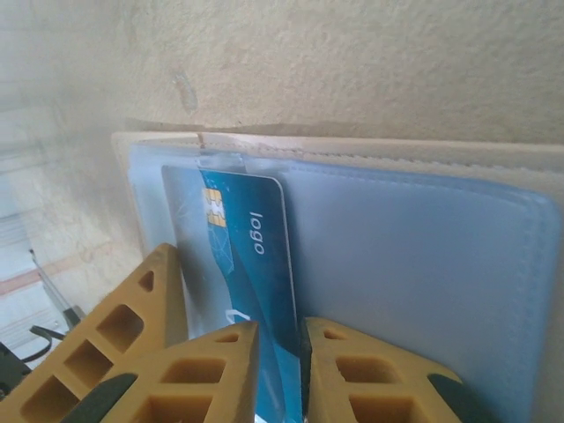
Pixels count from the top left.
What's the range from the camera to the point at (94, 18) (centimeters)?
13.6 centimeters.
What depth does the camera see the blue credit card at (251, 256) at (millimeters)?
93 millimeters.
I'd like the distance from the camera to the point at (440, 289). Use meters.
0.065 meters.
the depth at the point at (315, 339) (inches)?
3.1 inches.
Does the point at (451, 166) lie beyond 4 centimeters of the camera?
Yes.
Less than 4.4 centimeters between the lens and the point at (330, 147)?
No.
